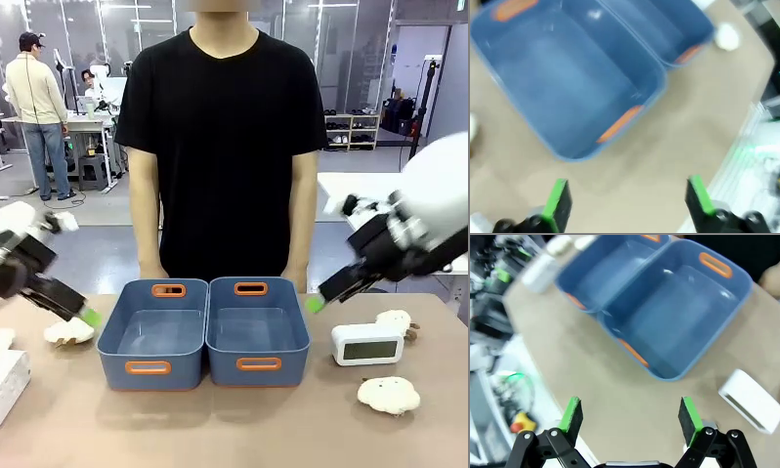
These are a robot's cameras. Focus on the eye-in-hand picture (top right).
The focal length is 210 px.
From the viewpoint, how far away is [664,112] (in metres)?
0.43

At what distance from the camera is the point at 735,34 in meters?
0.57

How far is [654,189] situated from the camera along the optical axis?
374 millimetres

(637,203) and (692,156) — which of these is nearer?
(637,203)

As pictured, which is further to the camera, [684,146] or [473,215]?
[684,146]

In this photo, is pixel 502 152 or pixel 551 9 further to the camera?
pixel 551 9

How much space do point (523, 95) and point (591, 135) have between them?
0.14 meters

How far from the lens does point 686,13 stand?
0.45 metres

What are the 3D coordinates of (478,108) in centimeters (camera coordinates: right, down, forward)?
(-24.9, -1.7, 29.2)

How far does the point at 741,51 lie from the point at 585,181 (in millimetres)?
648

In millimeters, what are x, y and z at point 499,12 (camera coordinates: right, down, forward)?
(-209, -176, 272)

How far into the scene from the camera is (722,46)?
56.1 cm

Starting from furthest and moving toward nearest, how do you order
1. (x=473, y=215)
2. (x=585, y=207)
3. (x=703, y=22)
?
(x=703, y=22) > (x=585, y=207) > (x=473, y=215)

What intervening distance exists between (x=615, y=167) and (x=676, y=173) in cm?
12.9

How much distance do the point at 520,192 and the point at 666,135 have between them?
294 mm

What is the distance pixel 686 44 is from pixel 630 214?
0.41 metres

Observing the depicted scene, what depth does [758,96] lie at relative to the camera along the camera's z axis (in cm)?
60.1

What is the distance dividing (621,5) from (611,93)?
9.26 inches

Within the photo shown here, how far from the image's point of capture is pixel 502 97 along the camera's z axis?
0.32m

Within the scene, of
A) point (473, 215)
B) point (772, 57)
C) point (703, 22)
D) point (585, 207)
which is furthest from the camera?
point (772, 57)

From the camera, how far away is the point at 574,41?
1.277 feet

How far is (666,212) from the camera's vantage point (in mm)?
369

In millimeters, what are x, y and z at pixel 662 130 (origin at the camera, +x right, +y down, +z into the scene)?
(76, 28, 415)
